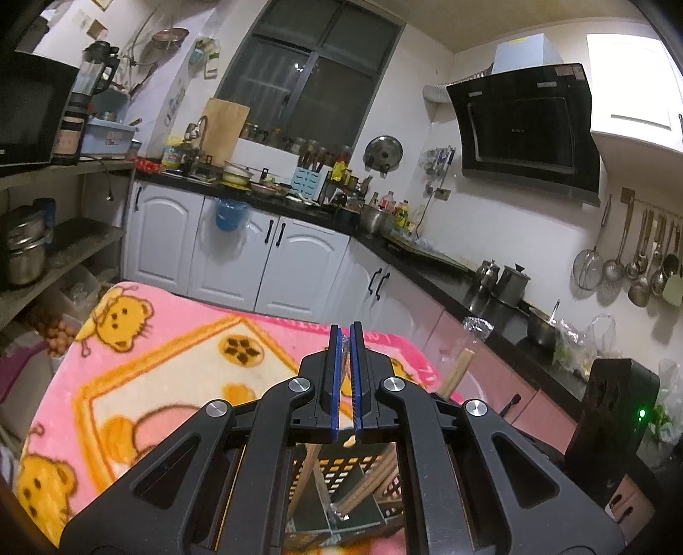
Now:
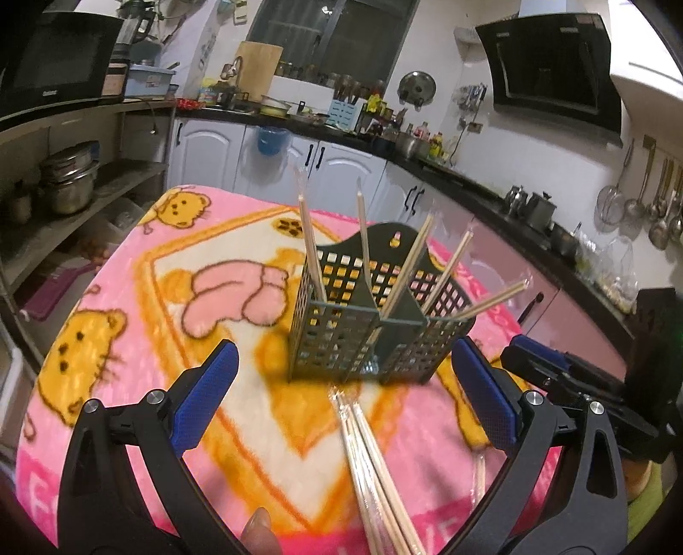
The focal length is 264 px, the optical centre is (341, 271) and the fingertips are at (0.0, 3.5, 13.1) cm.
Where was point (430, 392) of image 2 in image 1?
[394, 544]
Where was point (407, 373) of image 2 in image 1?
[370, 532]
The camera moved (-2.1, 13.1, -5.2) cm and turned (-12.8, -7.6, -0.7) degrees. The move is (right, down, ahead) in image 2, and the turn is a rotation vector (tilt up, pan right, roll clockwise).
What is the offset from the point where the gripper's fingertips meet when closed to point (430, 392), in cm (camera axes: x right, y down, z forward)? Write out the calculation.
Match in image 1: (394, 544)
Lens distortion: too large to triangulate
Depth ≈ 28.8 cm
Right of the camera ≈ 11.0 cm
Down from the camera ≈ 14.9 cm
Offset = (right, down, depth) - fingertips = (11.0, 14.9, 28.8) - (0.0, 3.5, 13.1) = (11.0, 11.4, 15.7) cm
Between the fingers? no
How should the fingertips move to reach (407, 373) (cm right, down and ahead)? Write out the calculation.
Match in image 1: (370, 532)
Lens distortion: too large to triangulate
Depth ≈ 28.4 cm
Right of the camera ≈ 7.7 cm
Down from the camera ≈ 11.8 cm
Offset = (right, down, depth) - fingertips = (7.7, 11.8, 28.4) - (0.0, 3.5, 13.1) = (7.7, 8.3, 15.3) cm
Between the fingers? no
